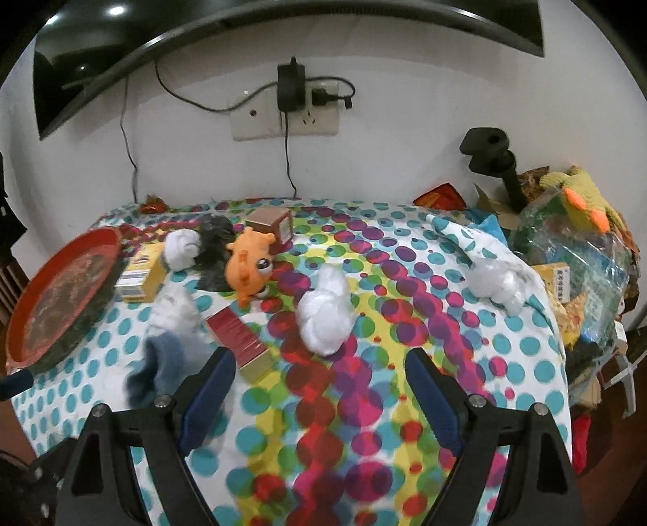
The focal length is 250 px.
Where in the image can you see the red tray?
(24,323)

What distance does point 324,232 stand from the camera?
0.34 m

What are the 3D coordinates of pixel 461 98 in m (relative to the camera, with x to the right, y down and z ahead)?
(0.214, -0.272, 0.253)

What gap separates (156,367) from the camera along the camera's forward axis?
11.2 cm

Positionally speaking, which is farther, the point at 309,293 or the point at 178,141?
the point at 178,141

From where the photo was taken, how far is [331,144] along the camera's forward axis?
34.4 centimetres

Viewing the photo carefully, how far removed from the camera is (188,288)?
270mm

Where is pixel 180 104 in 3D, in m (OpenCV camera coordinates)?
(-0.239, -0.303, 0.300)

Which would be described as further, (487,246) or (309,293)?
(487,246)

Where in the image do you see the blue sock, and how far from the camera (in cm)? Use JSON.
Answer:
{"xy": [156, 370], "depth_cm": 11.2}

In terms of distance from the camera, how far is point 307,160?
0.37 m

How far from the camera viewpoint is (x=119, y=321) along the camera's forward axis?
231mm

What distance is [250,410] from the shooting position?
0.17 m

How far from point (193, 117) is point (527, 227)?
56.6 centimetres

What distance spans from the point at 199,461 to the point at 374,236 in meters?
0.32

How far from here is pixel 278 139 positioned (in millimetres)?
346

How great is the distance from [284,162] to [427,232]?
250 millimetres

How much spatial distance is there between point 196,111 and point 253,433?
0.46 metres

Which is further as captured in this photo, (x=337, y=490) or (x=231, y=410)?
(x=231, y=410)
